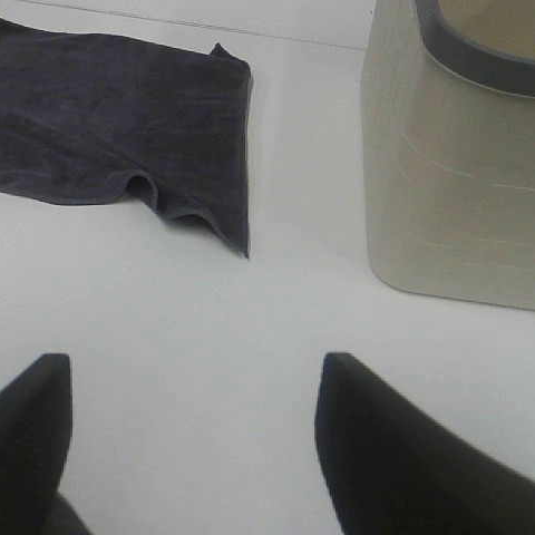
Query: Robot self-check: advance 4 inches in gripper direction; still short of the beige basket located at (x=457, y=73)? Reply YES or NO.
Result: YES
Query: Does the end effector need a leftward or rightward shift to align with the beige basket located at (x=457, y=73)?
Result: Pretty sure it's right.
